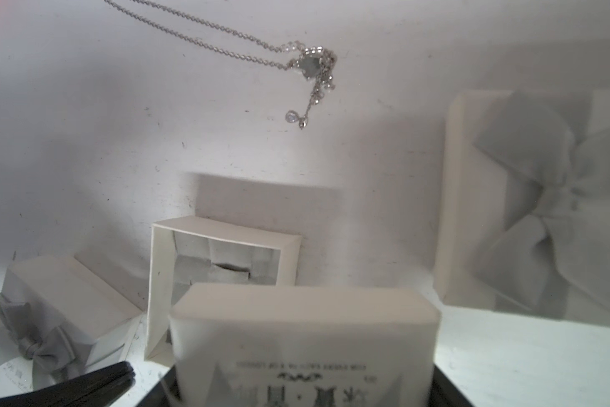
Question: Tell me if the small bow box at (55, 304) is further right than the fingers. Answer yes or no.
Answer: No

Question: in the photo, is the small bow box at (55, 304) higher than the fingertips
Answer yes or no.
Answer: Yes

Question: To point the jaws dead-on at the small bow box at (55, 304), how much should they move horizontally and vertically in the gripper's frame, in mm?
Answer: 145 millimeters left, then 32 millimeters down

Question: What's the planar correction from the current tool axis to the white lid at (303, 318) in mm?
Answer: 1 millimeter to the left, 30 millimeters up

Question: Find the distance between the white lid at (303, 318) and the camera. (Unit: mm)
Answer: 74 millimeters

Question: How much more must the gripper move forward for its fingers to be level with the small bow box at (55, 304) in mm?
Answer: 57 millimeters

